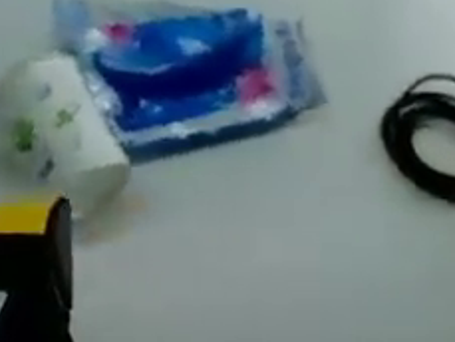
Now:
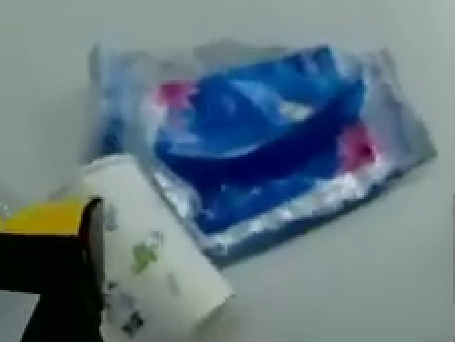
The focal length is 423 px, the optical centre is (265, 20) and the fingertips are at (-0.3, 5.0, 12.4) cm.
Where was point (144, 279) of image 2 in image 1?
[59, 133]
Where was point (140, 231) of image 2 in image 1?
[64, 101]
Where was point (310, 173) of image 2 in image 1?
[213, 100]
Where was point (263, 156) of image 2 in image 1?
[173, 77]
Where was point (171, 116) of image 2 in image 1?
[110, 44]
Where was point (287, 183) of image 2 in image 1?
[192, 105]
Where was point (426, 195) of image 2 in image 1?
[316, 135]
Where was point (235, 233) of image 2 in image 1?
[147, 134]
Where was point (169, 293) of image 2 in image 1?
[75, 146]
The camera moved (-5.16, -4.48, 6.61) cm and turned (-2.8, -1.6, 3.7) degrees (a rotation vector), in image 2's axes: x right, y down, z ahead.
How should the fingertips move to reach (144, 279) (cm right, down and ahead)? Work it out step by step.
Match in image 1: (59, 133)
Lens distortion: too large to triangulate
Depth by eye ≈ 14.1 cm
Right of the camera ≈ -4.9 cm
Down from the camera ≈ 10.3 cm
From the fingertips = (right, down, depth) - fingertips = (-4.9, 10.3, 14.1) - (-0.3, 5.0, 12.4) = (-4.6, 5.3, 1.7) cm
Between the fingers? no
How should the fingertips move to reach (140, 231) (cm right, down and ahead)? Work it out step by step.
Match in image 1: (64, 101)
Lens distortion: too large to triangulate
Depth by eye ≈ 15.5 cm
Right of the camera ≈ -5.2 cm
Down from the camera ≈ 8.8 cm
From the fingertips = (right, down, depth) - fingertips = (-5.2, 8.8, 15.5) - (-0.3, 5.0, 12.4) = (-4.9, 3.8, 3.1) cm
Between the fingers? no
